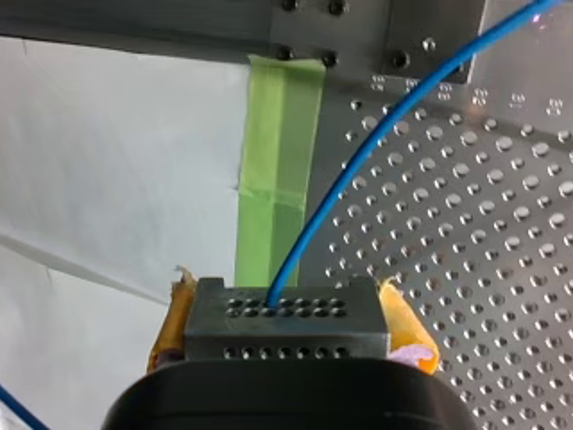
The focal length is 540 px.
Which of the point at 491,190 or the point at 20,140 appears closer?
the point at 491,190

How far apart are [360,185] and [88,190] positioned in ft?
0.741

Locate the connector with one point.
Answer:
(289, 326)

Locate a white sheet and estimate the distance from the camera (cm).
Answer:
[56, 180], 44.8 cm

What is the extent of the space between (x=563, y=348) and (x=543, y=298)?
0.037 meters

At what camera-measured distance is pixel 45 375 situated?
550mm

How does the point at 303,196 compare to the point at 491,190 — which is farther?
the point at 303,196

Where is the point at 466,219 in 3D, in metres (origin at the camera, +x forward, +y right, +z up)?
(0.344, 0.114, -0.003)

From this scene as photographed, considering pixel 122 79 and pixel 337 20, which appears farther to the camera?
pixel 122 79

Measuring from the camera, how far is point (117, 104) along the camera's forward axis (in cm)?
40.2

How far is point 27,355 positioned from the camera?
54.7cm

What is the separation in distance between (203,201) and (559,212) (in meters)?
0.237

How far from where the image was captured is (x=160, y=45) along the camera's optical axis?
37.6 centimetres

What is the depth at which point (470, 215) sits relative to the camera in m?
0.344

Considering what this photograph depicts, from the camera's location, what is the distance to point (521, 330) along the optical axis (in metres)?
0.356

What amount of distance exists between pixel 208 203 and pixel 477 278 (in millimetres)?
195

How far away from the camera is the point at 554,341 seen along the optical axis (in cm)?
35.3

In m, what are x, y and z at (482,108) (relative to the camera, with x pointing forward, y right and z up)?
(0.318, 0.114, 0.062)

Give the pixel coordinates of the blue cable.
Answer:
[360, 156]

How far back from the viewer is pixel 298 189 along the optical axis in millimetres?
373
